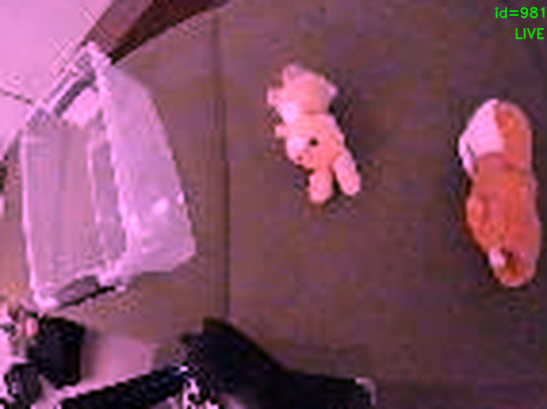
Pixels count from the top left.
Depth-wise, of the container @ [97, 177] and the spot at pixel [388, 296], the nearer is the spot at pixel [388, 296].
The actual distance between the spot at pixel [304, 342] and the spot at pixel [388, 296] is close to 14 centimeters.
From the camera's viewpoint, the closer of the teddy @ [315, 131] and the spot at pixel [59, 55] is the teddy @ [315, 131].
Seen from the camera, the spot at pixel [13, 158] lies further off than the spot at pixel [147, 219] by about 57 centimeters.
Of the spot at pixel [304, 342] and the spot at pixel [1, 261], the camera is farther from the spot at pixel [1, 261].
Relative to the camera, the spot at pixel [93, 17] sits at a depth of 288 centimeters.
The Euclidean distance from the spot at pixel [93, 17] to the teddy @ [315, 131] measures 407 centimeters.
